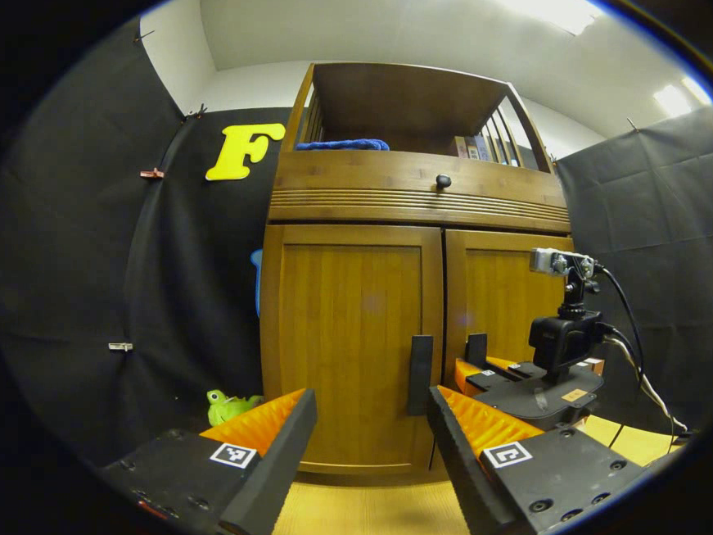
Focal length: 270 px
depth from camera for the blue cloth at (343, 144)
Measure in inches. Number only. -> 18.4
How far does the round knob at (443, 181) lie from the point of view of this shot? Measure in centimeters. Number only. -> 38.7
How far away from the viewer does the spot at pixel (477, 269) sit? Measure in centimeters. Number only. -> 38.5
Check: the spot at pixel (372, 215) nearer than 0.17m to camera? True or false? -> false
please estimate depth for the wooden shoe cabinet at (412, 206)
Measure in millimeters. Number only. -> 399
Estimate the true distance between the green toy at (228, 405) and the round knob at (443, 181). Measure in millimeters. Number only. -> 646
